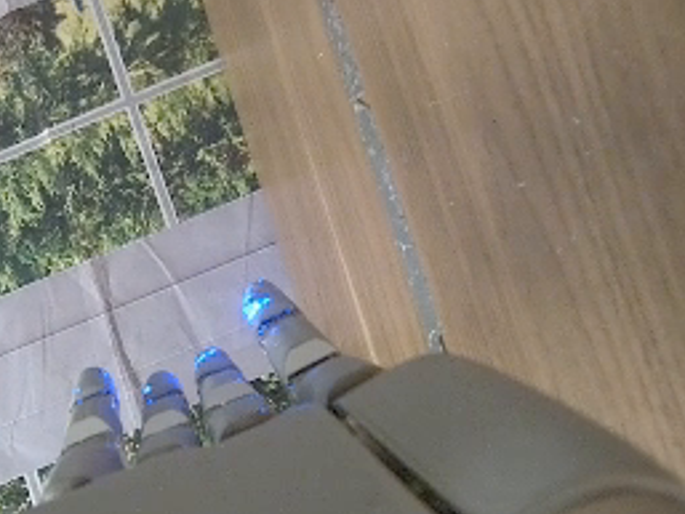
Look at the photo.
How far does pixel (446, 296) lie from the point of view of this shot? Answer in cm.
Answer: Pixel (446, 296) sits about 28.5cm away.
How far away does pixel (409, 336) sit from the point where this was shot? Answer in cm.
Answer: Its depth is about 33.6cm.
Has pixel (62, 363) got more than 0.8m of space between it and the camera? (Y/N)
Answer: N
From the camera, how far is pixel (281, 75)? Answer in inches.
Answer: Roughly 15.9in from the viewpoint.
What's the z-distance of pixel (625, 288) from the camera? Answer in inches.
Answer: Maybe 7.6in.
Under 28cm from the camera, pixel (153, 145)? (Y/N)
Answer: N
